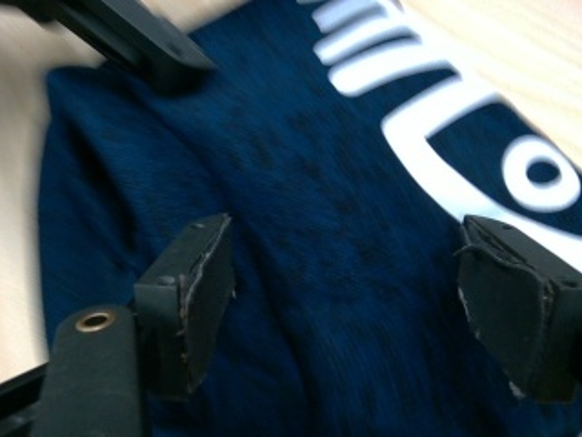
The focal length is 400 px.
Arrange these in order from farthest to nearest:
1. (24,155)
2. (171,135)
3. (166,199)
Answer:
1. (24,155)
2. (171,135)
3. (166,199)

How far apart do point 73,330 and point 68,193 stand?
111 millimetres

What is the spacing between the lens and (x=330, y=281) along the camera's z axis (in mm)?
115

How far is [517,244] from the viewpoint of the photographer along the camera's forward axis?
79 mm

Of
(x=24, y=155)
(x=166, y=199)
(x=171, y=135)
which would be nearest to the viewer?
(x=166, y=199)

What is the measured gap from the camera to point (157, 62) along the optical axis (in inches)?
4.58

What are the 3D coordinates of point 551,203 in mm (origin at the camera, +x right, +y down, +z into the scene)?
(82, -5, 119)

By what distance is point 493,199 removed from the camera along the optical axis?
12.2 centimetres

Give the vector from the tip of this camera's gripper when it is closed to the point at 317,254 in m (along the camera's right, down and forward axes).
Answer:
(-0.006, 0.004, 0.008)

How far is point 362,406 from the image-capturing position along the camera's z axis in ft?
0.31

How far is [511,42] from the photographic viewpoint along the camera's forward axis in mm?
178

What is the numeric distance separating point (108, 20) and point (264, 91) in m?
0.06

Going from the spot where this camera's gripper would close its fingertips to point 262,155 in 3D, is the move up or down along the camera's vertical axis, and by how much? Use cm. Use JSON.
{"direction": "up", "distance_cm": 2.8}

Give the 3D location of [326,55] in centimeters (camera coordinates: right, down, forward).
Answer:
(1.4, -6.4, 15.6)

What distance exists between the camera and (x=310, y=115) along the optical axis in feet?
0.47

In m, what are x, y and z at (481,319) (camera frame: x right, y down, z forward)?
(0.042, 0.022, 0.085)

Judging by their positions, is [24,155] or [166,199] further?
[24,155]

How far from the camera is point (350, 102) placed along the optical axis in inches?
5.64

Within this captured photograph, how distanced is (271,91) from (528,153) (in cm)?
9.4

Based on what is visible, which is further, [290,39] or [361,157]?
[290,39]

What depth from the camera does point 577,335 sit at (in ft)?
0.21

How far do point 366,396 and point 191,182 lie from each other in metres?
0.08

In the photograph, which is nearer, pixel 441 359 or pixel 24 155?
pixel 441 359

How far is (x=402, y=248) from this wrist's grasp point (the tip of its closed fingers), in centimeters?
1.9

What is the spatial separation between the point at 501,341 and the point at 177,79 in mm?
100

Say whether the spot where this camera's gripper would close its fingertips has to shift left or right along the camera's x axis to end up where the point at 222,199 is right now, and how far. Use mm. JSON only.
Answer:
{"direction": "left", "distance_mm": 37}

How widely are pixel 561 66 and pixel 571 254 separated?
0.11 m
